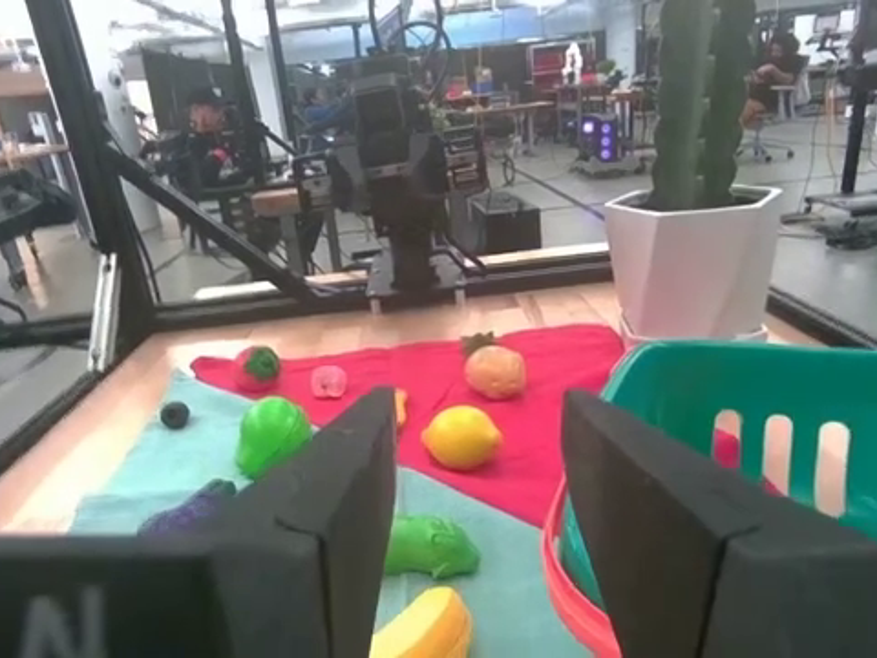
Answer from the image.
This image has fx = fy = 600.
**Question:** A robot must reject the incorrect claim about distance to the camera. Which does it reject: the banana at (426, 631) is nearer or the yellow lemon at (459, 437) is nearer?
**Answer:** the yellow lemon is nearer

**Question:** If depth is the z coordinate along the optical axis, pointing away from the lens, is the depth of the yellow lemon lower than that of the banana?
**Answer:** no

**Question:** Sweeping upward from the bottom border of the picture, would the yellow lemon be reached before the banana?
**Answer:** no

